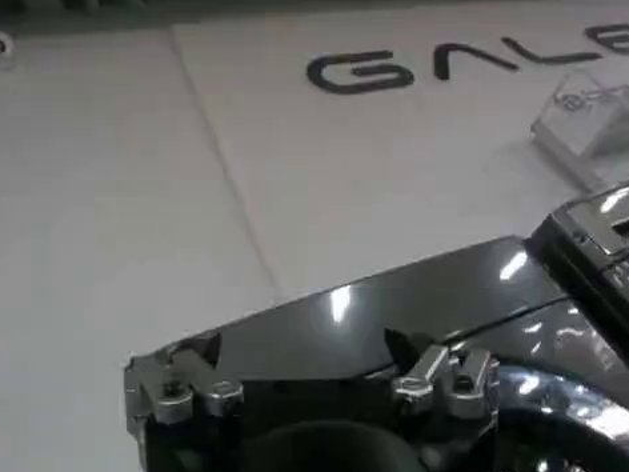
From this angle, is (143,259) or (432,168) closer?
(143,259)

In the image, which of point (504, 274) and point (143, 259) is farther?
point (143, 259)

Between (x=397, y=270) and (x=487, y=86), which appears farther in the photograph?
(x=487, y=86)

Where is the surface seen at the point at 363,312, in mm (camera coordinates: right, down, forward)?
(67, 108, 627)

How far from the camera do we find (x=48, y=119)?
6.293ft

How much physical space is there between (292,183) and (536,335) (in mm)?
1342

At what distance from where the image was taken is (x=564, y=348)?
0.64m

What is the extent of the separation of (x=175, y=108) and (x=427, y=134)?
4.062 feet

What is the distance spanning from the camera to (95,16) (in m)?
2.54

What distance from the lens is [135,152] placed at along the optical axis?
1856 mm

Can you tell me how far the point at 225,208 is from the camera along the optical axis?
1.72 m

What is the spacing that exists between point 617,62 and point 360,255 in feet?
8.46

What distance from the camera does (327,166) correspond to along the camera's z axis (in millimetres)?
1965

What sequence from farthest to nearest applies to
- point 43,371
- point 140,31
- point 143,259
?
point 140,31 > point 143,259 > point 43,371

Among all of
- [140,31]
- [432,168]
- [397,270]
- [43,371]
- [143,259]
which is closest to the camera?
[397,270]

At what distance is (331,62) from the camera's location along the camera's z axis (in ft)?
8.32

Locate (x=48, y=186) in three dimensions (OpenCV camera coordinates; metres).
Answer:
(-1.053, -0.198, 1.672)

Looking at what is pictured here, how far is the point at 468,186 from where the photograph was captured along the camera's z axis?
2009 millimetres

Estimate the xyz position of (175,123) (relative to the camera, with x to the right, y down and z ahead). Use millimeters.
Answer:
(-651, -524, 2013)

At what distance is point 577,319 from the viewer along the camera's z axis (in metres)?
0.67

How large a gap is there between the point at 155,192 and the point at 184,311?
1.853 feet

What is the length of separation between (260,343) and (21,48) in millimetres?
2504

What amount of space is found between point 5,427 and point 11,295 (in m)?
0.43
